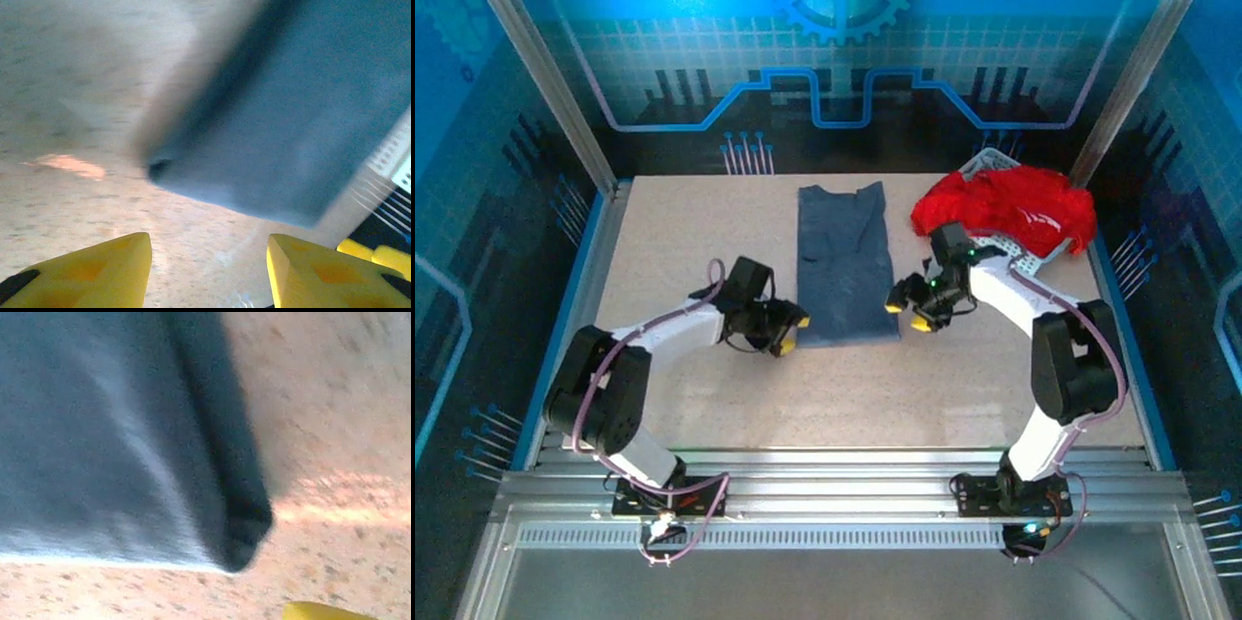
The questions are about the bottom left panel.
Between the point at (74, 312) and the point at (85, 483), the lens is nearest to the point at (74, 312).
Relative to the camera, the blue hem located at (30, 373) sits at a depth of 13.9cm.
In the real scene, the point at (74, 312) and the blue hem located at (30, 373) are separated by 2.6cm, point to point.
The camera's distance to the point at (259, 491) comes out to 14.8cm.
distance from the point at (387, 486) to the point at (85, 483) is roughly 7.9cm
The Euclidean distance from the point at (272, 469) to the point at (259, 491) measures 0.8cm.
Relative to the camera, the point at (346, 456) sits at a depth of 13.4cm.
